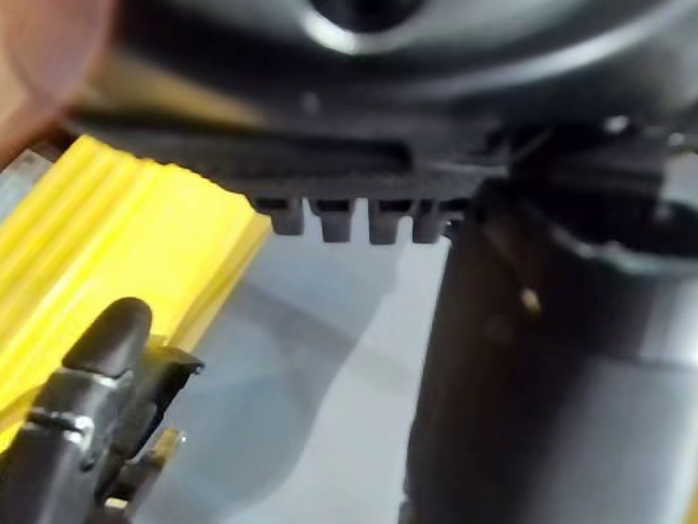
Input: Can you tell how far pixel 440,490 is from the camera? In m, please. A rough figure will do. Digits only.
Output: 0.06
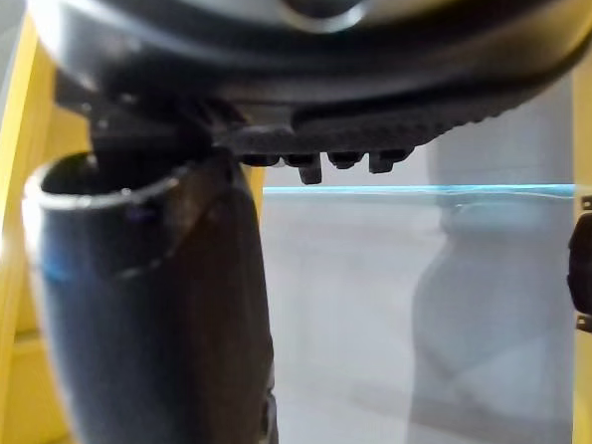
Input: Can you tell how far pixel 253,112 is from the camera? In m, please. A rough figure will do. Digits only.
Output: 0.06
